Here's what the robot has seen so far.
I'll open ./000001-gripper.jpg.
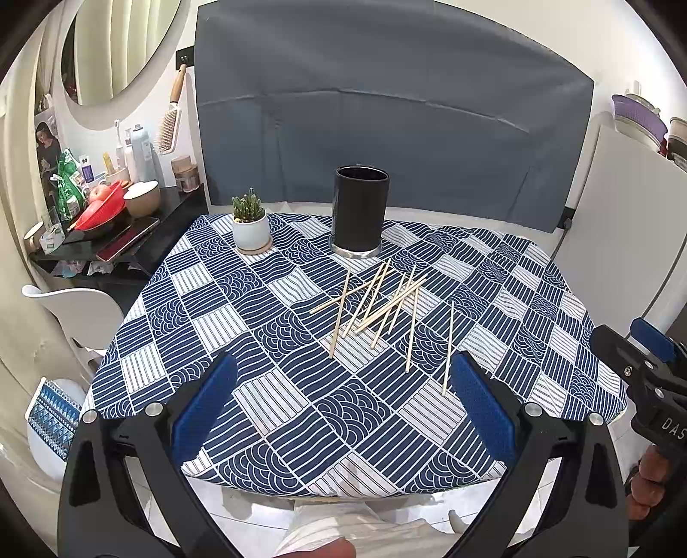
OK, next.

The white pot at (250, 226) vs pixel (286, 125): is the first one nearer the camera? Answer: Yep.
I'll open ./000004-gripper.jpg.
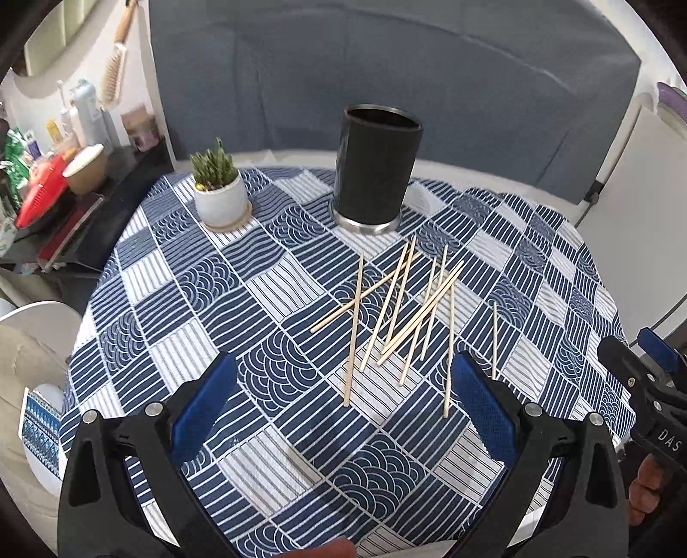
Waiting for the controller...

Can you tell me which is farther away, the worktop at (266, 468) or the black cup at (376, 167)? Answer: black cup
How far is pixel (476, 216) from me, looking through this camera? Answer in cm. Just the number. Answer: 44.5
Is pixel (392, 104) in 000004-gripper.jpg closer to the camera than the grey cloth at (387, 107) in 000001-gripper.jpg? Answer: Yep.
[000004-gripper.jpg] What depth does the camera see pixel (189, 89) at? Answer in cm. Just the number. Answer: 35.6
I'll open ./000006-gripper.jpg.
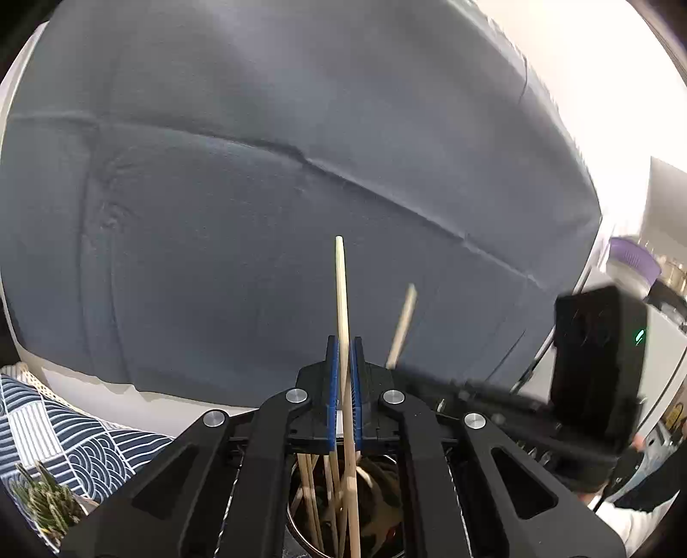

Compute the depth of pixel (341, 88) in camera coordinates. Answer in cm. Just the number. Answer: 17.9
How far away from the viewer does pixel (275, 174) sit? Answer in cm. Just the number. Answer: 19.7
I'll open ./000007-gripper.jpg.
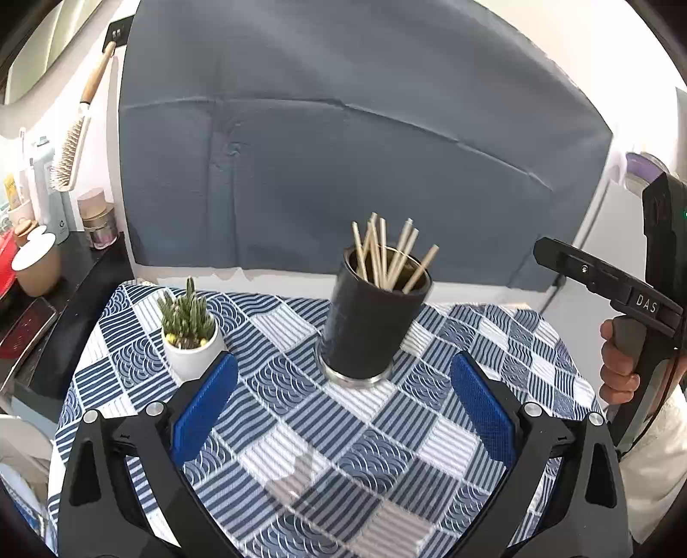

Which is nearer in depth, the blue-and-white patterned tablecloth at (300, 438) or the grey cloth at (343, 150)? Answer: blue-and-white patterned tablecloth
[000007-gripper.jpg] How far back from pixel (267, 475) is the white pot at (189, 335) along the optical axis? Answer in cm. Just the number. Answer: 3.7
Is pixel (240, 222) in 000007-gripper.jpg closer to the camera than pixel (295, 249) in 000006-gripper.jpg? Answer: Nope.
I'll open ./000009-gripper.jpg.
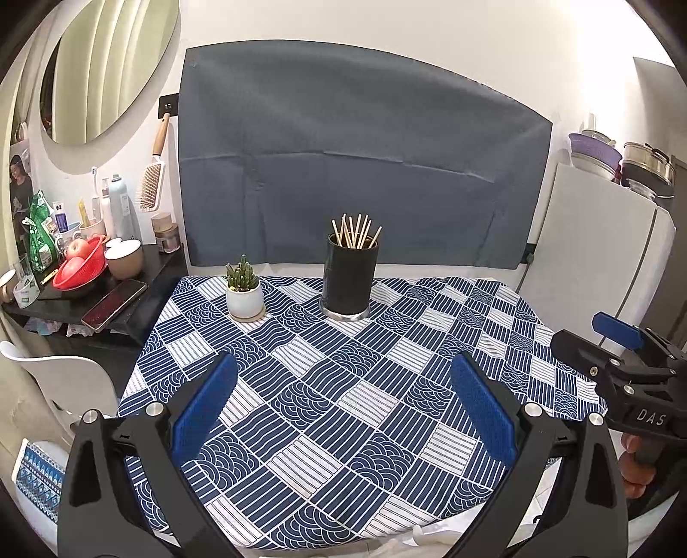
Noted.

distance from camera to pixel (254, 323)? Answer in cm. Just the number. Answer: 51.4
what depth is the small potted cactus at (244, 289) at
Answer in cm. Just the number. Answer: 49.9
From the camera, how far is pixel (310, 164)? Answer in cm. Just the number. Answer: 60.6
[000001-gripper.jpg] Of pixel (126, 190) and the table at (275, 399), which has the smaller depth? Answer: table at (275, 399)
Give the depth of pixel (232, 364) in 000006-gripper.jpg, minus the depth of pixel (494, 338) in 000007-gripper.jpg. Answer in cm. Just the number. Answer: -20.3
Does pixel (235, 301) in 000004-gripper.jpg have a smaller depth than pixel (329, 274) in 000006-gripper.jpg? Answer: Nope.
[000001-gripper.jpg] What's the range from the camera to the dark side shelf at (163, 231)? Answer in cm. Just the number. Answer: 50.0
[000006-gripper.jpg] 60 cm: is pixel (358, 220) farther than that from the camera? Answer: Nope.
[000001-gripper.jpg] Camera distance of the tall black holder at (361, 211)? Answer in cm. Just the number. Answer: 47.5
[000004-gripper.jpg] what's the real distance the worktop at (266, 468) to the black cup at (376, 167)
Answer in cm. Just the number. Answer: 35.0
